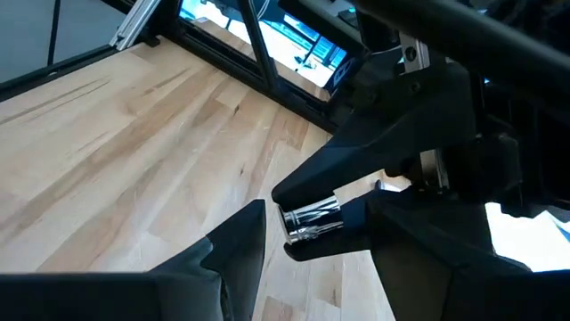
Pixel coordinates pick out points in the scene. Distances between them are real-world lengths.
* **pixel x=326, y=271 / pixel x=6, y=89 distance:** 0.39 m
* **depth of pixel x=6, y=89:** 0.29 m
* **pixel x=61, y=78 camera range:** 0.34 m
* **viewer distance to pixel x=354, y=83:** 0.51 m
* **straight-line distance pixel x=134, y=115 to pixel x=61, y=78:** 0.09 m
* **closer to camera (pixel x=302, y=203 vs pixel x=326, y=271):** Pixel x=302, y=203
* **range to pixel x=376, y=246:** 0.09 m
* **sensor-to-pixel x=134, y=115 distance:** 0.36 m
